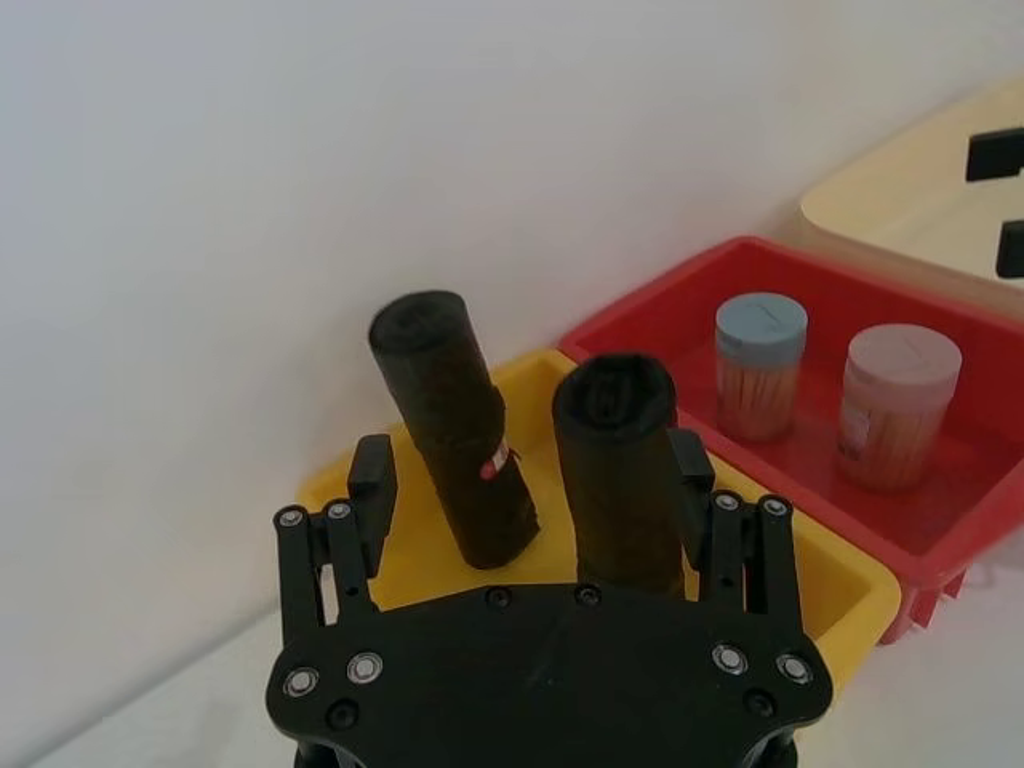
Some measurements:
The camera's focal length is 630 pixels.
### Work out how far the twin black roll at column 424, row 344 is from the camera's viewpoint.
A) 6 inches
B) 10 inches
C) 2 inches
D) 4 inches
B

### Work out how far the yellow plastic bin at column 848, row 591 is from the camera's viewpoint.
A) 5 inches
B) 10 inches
B

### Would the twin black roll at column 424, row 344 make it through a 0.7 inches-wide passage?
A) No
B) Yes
A

